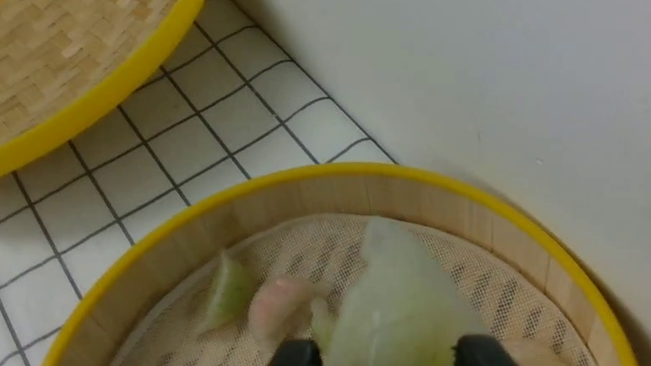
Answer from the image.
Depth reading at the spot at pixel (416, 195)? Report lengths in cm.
37.2

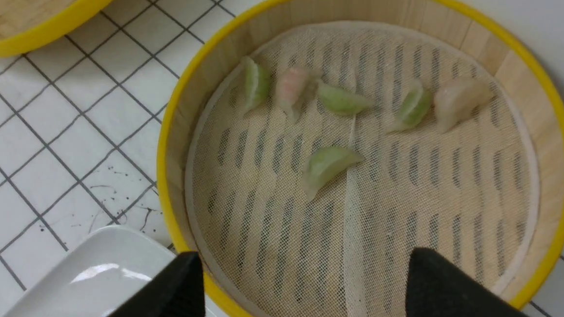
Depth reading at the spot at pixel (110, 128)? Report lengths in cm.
34.0

